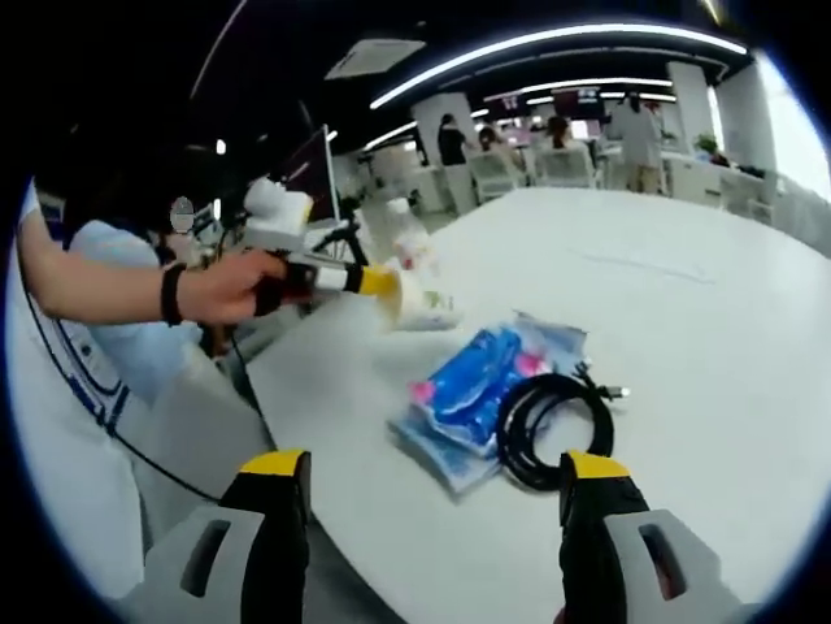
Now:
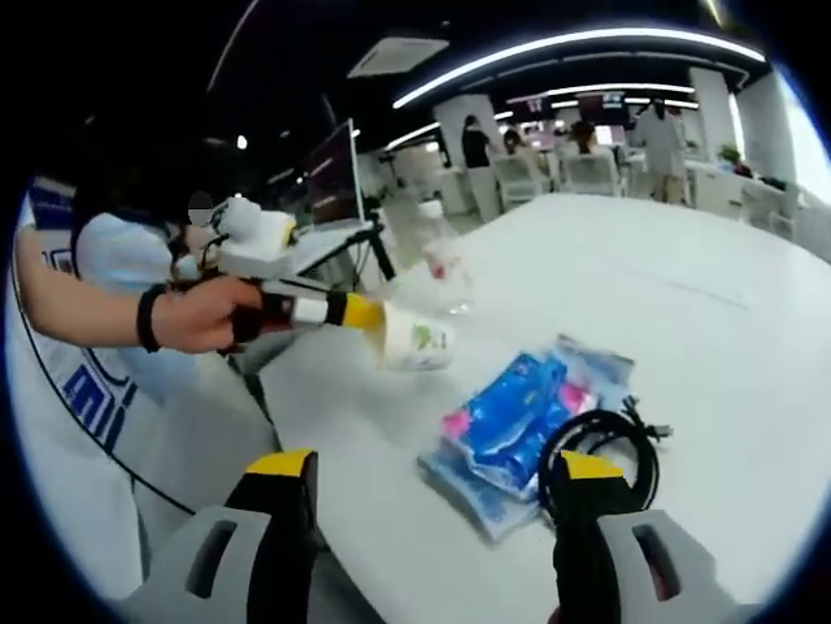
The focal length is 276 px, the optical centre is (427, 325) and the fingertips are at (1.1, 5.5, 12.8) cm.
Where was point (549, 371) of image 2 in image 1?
[505, 343]
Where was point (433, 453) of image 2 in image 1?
[402, 417]
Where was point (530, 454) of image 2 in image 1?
[488, 416]
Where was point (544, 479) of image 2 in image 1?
[502, 438]
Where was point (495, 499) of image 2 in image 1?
[458, 457]
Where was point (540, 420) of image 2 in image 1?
[498, 385]
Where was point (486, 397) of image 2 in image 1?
[449, 368]
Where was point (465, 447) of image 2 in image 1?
[427, 408]
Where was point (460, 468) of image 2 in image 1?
[425, 429]
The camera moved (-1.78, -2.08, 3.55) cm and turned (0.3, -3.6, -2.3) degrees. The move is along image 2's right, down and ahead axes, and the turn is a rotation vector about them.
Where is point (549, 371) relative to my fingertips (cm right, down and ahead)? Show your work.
In image 1: (505, 343)
Lens distortion: too large to triangulate
Depth: about 23.3 cm
Right of the camera: about 11.2 cm
Down from the camera: about 4.2 cm
Offset = (right, down, depth) - fingertips = (11.2, 4.2, 23.3) - (1.1, 5.5, 12.8) = (10.1, -1.3, 10.5) cm
Between the fingers? no
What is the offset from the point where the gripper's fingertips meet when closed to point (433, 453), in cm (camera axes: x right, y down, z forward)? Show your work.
In image 1: (402, 417)
Lens distortion: too large to triangulate
Depth: about 22.4 cm
Right of the camera: about 0.5 cm
Down from the camera: about 11.2 cm
Offset = (right, down, depth) - fingertips = (0.5, 11.2, 22.4) - (1.1, 5.5, 12.8) = (-0.6, 5.7, 9.6) cm
Between the fingers? no
